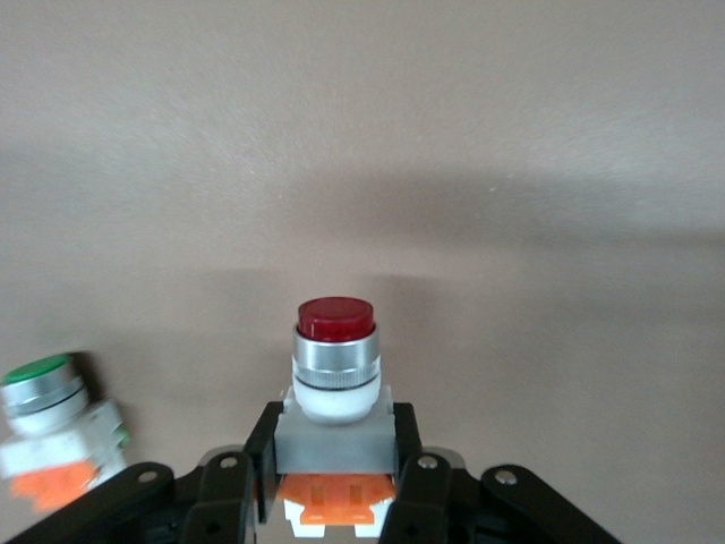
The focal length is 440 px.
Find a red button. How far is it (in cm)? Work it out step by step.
Pixel: (331, 317)
Edges: (299, 319), (373, 319)
Span in the image = 373 - 299 = 74 px
Actual span ≈ 2.2 cm
Depth = focal length * actual span / span in the image = 440 * 2.2 / 74 = 13.1 cm
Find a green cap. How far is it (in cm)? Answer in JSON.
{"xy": [47, 365], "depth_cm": 19.5}
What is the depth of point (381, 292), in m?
0.206
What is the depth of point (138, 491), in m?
0.102
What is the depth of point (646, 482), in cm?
23.4
